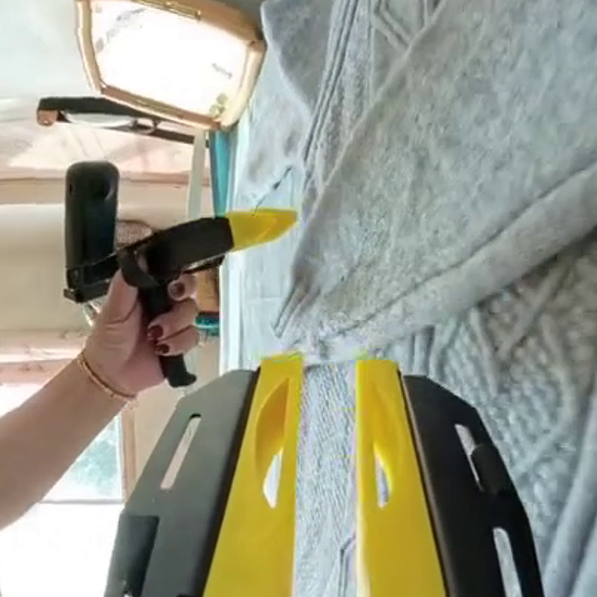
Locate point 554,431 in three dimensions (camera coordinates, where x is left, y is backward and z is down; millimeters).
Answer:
(-66, -90, 32)

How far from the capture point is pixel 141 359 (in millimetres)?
306

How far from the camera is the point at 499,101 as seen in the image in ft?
0.386

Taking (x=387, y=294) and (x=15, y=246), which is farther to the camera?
(x=15, y=246)

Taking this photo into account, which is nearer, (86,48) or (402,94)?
(402,94)

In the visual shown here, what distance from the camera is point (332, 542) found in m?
0.220

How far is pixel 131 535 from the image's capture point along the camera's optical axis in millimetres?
66

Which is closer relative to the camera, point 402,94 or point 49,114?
point 402,94

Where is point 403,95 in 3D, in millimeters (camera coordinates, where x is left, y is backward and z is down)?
(-46, -175, -92)

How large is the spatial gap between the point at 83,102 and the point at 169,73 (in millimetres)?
374

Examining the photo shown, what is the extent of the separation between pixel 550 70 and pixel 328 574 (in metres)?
0.270

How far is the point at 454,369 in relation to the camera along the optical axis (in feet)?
0.444

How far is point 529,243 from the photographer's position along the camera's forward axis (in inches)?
4.19

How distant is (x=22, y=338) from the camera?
251.6cm

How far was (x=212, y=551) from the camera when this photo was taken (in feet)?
0.204

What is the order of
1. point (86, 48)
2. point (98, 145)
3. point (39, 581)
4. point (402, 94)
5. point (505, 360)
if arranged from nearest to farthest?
point (505, 360) → point (402, 94) → point (86, 48) → point (98, 145) → point (39, 581)

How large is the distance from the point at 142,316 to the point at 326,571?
21.6 cm

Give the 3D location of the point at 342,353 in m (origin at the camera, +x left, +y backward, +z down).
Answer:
(-0.025, -0.233, 0.031)

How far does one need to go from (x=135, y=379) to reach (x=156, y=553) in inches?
10.63

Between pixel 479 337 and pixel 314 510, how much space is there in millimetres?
189

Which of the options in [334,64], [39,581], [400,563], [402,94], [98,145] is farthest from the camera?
[39,581]

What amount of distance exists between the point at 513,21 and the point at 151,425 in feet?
9.641

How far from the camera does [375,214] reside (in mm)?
201
